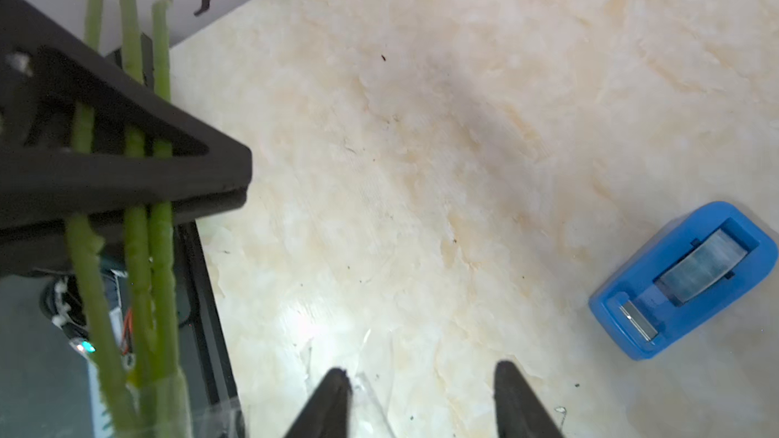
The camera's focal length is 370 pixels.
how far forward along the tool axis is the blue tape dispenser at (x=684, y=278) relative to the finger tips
134 mm

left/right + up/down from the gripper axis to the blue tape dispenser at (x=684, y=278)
right: 177 mm, down: 82 mm

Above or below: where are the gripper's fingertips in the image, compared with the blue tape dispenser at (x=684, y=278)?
below

